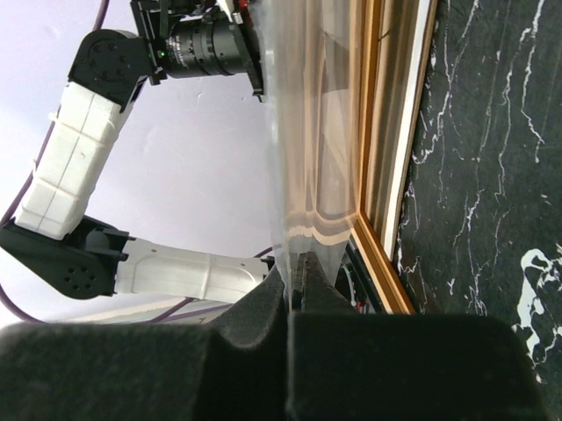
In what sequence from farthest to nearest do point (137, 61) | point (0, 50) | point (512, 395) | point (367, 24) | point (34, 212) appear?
point (0, 50) > point (34, 212) > point (137, 61) > point (367, 24) > point (512, 395)

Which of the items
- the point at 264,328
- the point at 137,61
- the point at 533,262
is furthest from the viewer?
the point at 137,61

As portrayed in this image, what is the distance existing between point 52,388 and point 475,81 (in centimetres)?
23.6

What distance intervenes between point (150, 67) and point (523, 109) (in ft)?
1.134

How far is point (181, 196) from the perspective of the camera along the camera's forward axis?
0.828 m

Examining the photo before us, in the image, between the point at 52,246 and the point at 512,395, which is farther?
the point at 52,246

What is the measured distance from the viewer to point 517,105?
178 millimetres

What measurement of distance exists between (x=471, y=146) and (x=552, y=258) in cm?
8.3

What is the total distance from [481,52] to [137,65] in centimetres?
32.3

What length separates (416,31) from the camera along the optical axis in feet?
0.843

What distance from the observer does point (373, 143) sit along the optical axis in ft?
1.275

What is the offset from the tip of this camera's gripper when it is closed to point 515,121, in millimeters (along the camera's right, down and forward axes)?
(112, -64, 33)

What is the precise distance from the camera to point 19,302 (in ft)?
2.965

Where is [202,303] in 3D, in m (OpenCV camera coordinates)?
(-0.185, 0.221, 0.928)

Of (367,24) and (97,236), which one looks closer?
(367,24)

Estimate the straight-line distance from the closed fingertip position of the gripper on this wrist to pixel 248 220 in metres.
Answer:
0.730

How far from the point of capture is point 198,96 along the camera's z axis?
73.2cm

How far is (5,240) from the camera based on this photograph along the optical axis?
0.446 metres

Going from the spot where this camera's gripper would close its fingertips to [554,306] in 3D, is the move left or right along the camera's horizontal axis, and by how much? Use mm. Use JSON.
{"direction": "right", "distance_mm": 128}

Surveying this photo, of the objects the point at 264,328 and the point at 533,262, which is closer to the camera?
the point at 264,328

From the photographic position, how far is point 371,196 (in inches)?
16.62

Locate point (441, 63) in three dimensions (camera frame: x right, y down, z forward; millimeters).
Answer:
(106, -97, 242)

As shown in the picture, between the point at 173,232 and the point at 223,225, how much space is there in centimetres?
10.9

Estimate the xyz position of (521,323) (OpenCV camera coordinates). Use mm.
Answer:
(136, 64, 201)

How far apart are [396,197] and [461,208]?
10.5 centimetres

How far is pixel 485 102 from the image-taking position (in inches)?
7.97

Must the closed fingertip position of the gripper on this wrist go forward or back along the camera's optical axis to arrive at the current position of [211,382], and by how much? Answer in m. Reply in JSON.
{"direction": "back", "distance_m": 0.108}
